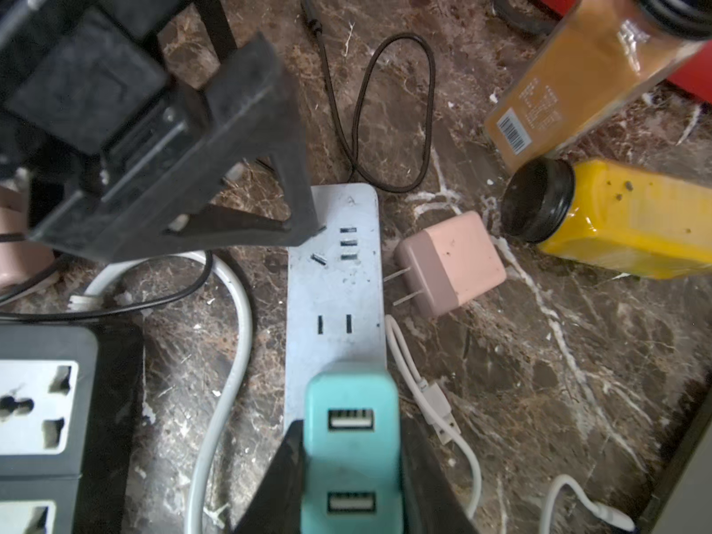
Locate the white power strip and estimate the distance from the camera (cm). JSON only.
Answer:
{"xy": [335, 277], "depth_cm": 13.7}

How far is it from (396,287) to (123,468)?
160mm

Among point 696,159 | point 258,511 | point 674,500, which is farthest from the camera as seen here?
point 696,159

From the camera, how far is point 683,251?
152 mm

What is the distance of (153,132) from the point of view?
6.6cm

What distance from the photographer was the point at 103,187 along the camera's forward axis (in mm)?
69

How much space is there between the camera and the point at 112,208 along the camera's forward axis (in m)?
0.070

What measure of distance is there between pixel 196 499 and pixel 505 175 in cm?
23.3

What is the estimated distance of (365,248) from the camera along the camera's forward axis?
0.140 m

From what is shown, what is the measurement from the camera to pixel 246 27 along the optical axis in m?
0.191

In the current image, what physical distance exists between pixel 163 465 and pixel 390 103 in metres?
0.229

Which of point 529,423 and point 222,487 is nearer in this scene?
point 222,487

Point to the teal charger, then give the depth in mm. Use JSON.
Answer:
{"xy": [350, 443], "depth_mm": 77}

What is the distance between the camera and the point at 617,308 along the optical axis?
0.618 ft

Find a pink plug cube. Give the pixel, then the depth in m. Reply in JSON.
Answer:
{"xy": [451, 264], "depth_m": 0.153}

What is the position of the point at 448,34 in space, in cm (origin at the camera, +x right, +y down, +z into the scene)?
(6.4, -15.0, 20.7)

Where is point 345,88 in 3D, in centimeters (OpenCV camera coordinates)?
(-0.7, -10.7, 19.2)

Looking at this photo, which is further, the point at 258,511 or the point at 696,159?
the point at 696,159

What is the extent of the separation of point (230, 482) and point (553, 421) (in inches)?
7.05

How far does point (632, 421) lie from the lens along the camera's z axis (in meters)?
0.178
